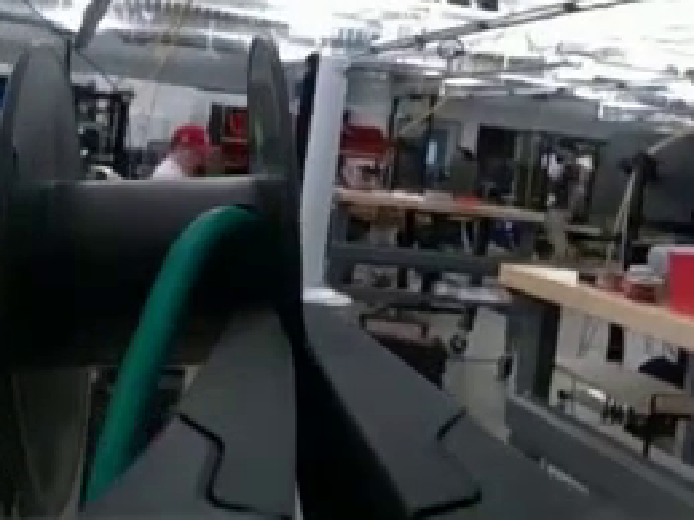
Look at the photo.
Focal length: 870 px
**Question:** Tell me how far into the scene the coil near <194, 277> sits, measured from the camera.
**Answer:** 0.11 m.

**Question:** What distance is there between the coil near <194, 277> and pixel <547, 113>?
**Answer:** 5.54 m.

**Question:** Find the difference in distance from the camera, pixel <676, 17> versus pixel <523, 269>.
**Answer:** 3.12 m.

